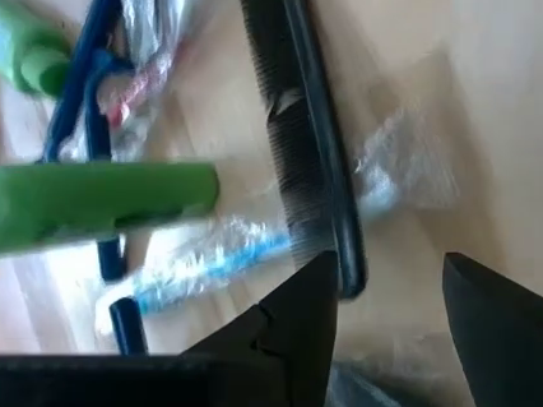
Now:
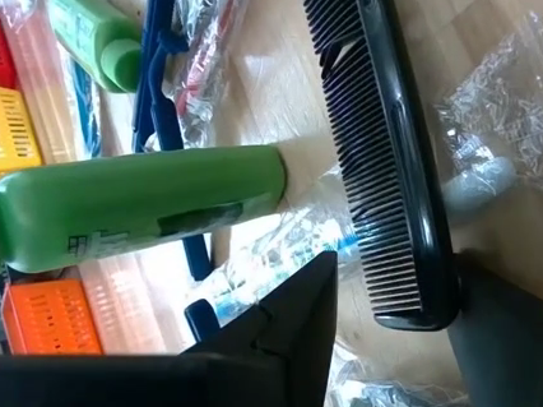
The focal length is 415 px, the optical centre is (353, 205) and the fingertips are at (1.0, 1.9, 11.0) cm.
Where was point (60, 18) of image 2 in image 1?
out of view
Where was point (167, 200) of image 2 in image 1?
[126, 202]
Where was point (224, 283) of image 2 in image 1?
[152, 282]
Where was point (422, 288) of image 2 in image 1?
[342, 271]
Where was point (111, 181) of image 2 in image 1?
[82, 184]
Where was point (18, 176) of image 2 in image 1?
out of view
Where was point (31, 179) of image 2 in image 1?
[12, 176]
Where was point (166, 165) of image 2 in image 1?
[125, 173]
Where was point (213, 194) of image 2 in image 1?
[162, 199]
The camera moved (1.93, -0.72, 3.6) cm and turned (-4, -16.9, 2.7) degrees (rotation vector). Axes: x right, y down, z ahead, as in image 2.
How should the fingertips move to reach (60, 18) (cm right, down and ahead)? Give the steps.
Same point in image 1: out of view, so can't triangulate
Estimated depth ≈ 21.4 cm
Right of the camera ≈ -15.3 cm
Down from the camera ≈ -9.8 cm
Offset = (right, down, depth) − fingertips = (-15.3, -9.8, 21.4) − (1.0, 1.9, 11.0) = (-16.3, -11.7, 10.4) cm
Between the fingers? no
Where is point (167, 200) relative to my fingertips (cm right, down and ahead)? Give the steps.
Same point in image 1: (126, 202)
Lens distortion: small
With the camera's turn undone = (126, 202) rotated by (4, 16.9, -2.7) degrees = (266, 182)
Shift in x = 266 − 167 = 99 px
Pixels from centre = 266 − 353 = -87 px
Depth = (focal length × move right − pixels from centre × move ahead) ÷ shift = (415 × 1.93 − (-87) × 3.6) ÷ 99 = (800.95 − (-313.2)) ÷ 99 = 1114.15 ÷ 99 = 11.3 cm
Right of the camera = (x − centre x) × depth ÷ focal length = (167 − 353) × 11.3 ÷ 415 = -5.1 cm
Down from the camera = (y − centre y) × depth ÷ focal length = (200 − 205) × 11.3 ÷ 415 = -0.1 cm
Offset = (right, down, depth) − fingertips = (-5.1, -0.1, 11.3) − (1.0, 1.9, 11.0) = (-6.1, -2.0, 0.3) cm
Between the fingers? no
